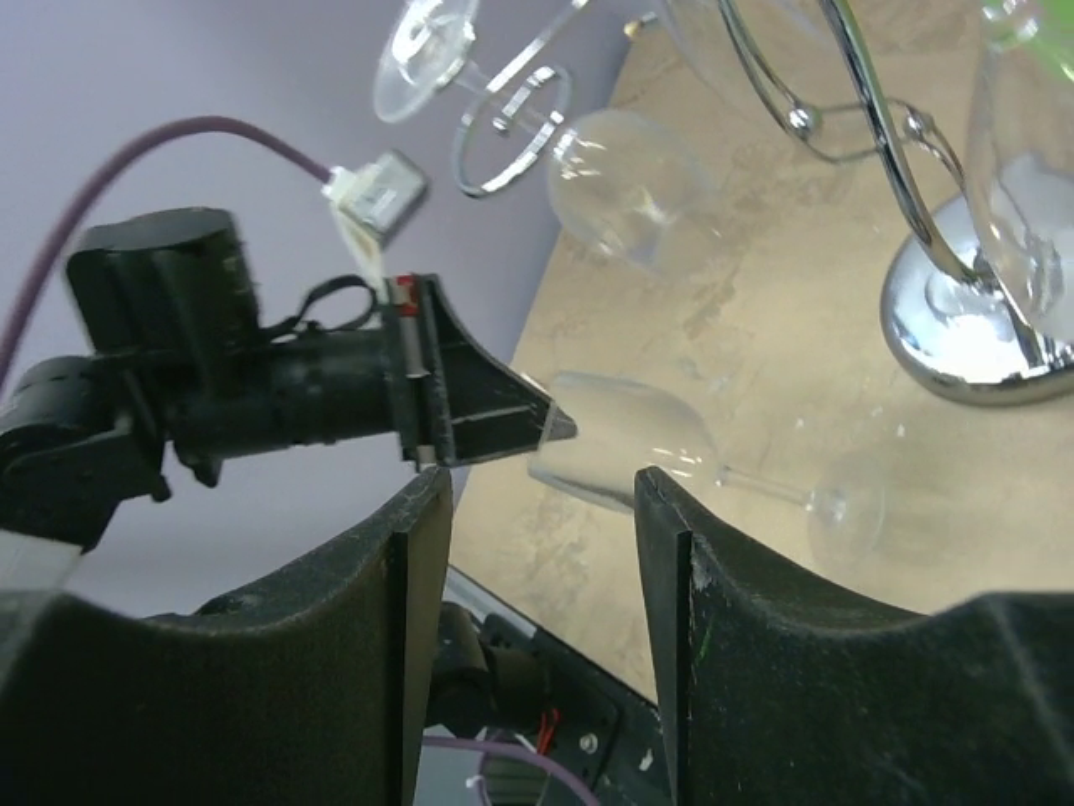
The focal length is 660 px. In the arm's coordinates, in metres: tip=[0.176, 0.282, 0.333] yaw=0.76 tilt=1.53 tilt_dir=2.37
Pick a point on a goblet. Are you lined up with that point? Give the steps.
Goblet: pixel (609, 427)
Where the gripper would land, going straight down: (1035, 688)
Gap right in the image ≈ -0.097 m
Gap up in the image ≈ 0.123 m
Image right, in the arm's axes = (cos(yaw), sin(yaw)) = (cos(0.76), sin(0.76)) = (0.725, 0.689)
Image up, in the arm's axes = (-sin(yaw), cos(yaw)) = (-0.689, 0.725)
Move = gap right × image right + gap up × image up = -0.097 × (0.725, 0.689) + 0.123 × (-0.689, 0.725) = (-0.155, 0.022) m
Goal = tip + move = (0.176, 0.282) + (-0.155, 0.022) = (0.021, 0.304) m
Length of the move = √((-0.155)² + 0.022²) = 0.157 m
Lined up (within 0.02 m)? 0.157 ≥ 0.02, so no
